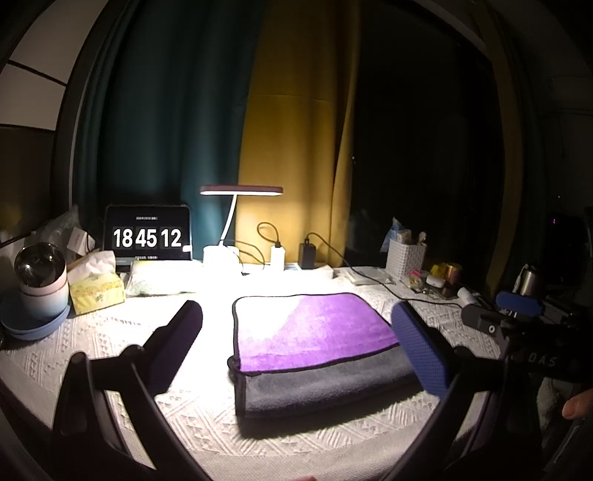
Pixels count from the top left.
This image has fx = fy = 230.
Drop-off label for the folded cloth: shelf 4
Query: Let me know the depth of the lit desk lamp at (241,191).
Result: 38.3cm
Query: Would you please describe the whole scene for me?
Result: A folded purple and grey cloth lies on a white textured table covering, with dark gripper jaws reaching in from either side. Behind it are a lit lamp, a screen showing the time, a tissue pack and some stacked bowls on the left, and a white basket with small items on the right. Teal and yellow curtains hang in front of a dark window at the back.
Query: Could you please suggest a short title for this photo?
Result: Folded Cloth Under Lamplight
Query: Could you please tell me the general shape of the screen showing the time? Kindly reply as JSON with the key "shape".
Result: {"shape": "rectangular"}
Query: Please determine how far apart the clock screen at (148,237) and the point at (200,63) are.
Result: 47.6cm
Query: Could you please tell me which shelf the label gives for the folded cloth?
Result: Shelf 4
